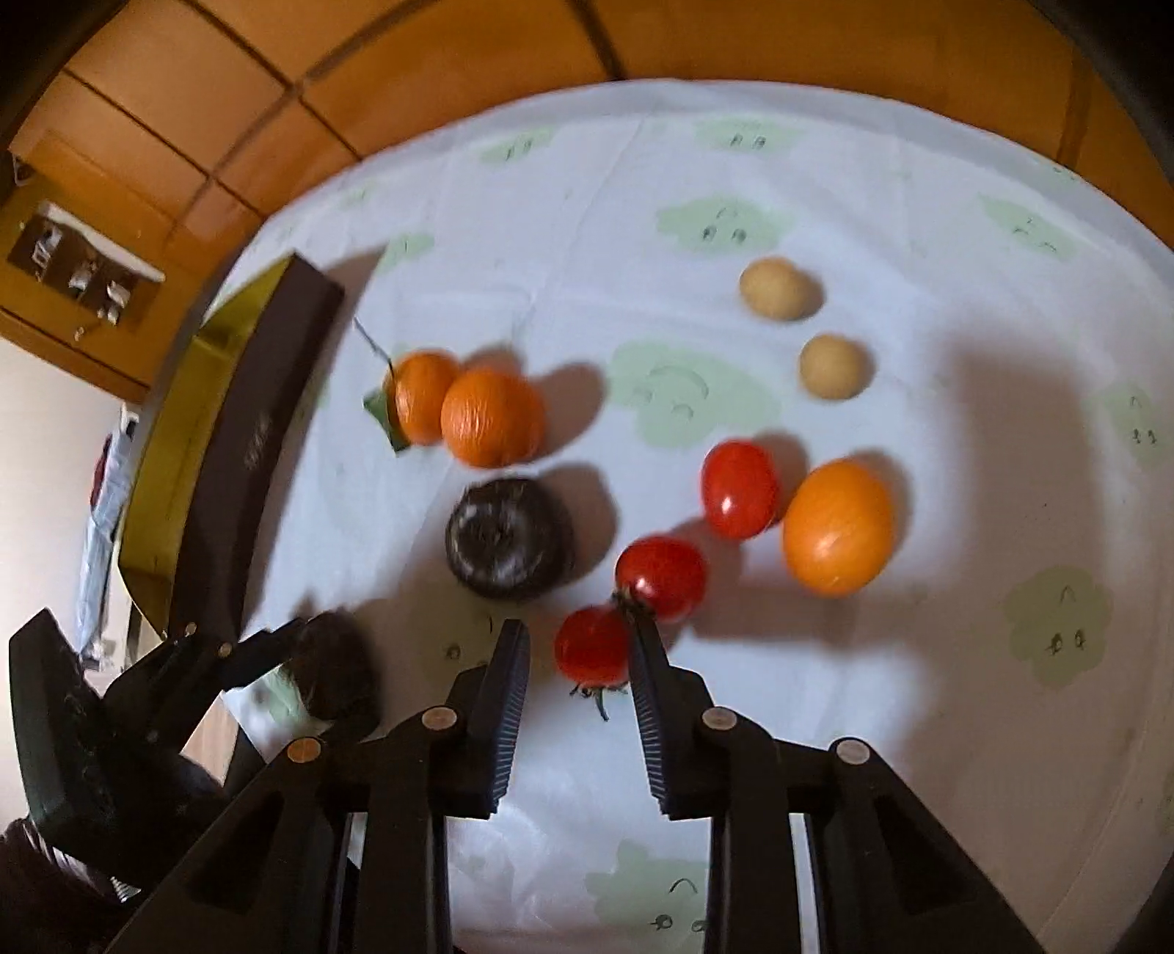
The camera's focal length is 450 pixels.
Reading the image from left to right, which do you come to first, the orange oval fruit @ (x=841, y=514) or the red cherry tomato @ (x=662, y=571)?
The red cherry tomato
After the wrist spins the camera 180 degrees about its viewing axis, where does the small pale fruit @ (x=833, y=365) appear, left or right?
Left
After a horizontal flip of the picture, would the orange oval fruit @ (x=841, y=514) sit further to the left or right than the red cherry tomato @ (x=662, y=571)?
Left
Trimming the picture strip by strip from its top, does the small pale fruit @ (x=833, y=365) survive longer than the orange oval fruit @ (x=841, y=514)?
No
